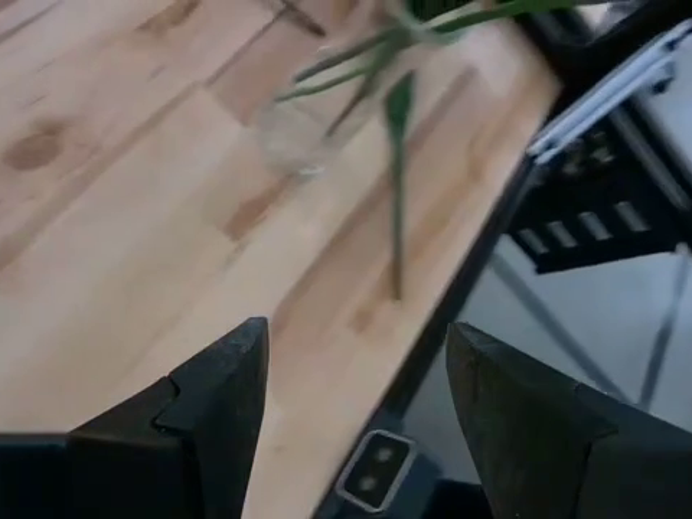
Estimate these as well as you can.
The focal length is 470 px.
Which of the point at [656, 394] and the point at [216, 240] is the camera farther from? -> point at [656, 394]
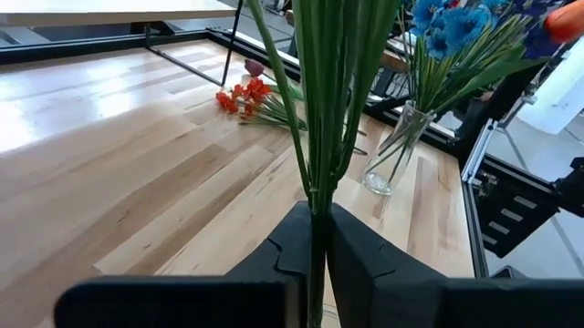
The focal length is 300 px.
Which of the point at [349, 173] and the point at [181, 72] is the camera farther from? -> point at [181, 72]
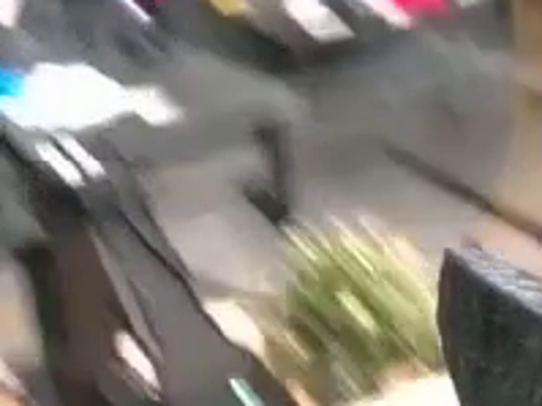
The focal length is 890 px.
Which of the point at [404, 167] and the point at [330, 83] is the camera farther from? -> point at [330, 83]
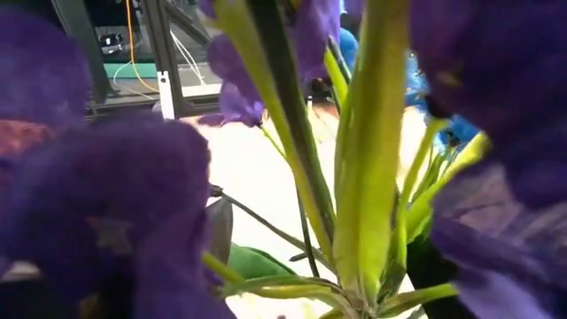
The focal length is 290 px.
Which of the point at [538, 289] and the point at [194, 91] is the camera farther from? -> point at [194, 91]
